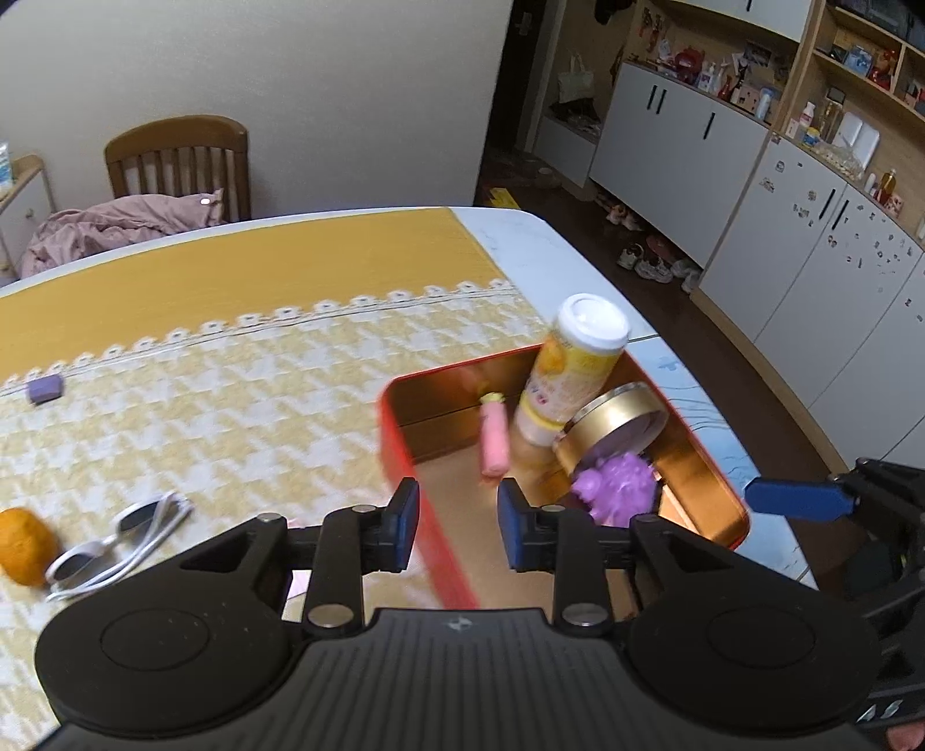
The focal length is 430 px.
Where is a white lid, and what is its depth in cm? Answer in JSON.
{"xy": [592, 322], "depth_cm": 23.6}
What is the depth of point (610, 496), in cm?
24.4
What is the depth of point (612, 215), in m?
2.309
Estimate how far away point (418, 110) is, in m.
1.027
